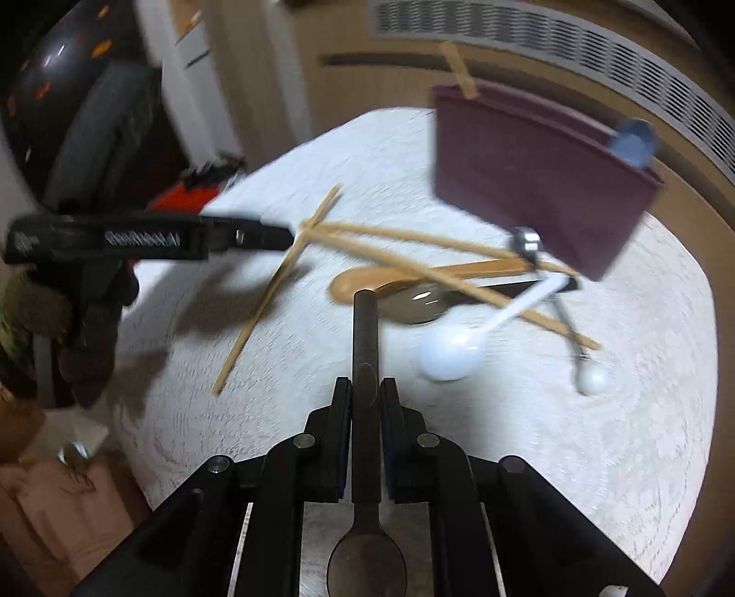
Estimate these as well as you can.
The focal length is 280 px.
i need the depth for the white spoon located at column 450, row 353
Measure in inches.
=> ~6.5 in
i need the depth for the holder located at column 537, row 169
Measure in inches.
=> ~6.2 in
i need the depth for the dark metal spoon located at column 364, row 348
Measure in inches.
=> ~5.2 in
i need the depth for the small white-headed utensil located at column 592, row 378
Measure in inches.
=> ~5.6 in
i need the depth for the wooden spoon located at column 367, row 280
Measure in inches.
=> ~7.7 in
i need the depth for point column 365, row 296
Measure in inches.
=> ~5.8 in
